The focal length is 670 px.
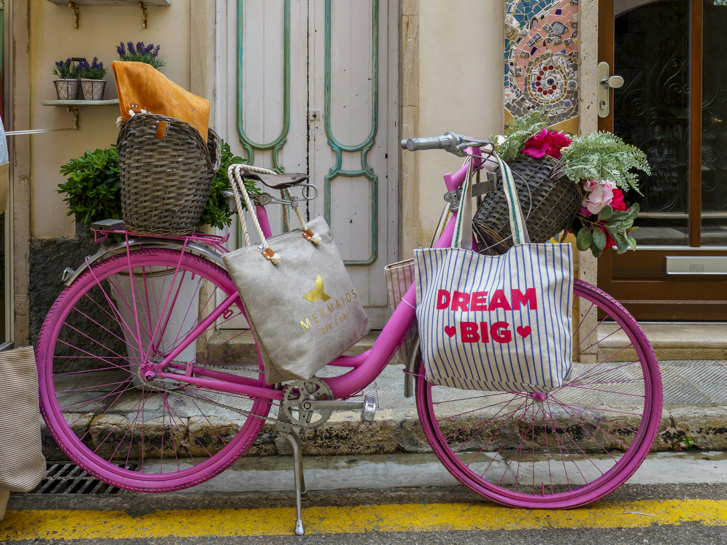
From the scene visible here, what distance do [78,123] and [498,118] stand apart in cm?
243

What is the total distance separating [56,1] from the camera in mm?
3781

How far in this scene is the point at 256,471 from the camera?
9.45ft

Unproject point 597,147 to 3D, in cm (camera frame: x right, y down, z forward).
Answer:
(79, -42, 224)

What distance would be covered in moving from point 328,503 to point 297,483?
0.75ft

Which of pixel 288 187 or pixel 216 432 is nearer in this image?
pixel 288 187

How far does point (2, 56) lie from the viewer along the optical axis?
3806mm

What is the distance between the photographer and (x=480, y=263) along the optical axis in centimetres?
215

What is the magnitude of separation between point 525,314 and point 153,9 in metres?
2.98

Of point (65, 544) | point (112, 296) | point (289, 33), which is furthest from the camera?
point (289, 33)

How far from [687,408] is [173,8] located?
3467 mm

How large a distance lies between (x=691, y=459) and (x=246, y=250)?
2175mm

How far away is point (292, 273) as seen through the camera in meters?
2.22

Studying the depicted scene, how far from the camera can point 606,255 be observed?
421 cm

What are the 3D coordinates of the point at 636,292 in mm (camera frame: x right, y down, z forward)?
(1758, 128, 4260)

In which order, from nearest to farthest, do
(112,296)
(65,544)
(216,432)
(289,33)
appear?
(65,544) → (216,432) → (112,296) → (289,33)

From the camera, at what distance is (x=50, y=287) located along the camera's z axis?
12.7 ft

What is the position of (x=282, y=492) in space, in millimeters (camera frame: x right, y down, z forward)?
(-323, 882, 2674)

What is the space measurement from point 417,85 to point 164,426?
91.9 inches

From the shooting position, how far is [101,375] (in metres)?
3.72

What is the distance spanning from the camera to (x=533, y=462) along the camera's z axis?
9.13 ft

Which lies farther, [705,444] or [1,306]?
[1,306]

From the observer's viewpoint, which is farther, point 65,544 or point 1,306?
point 1,306
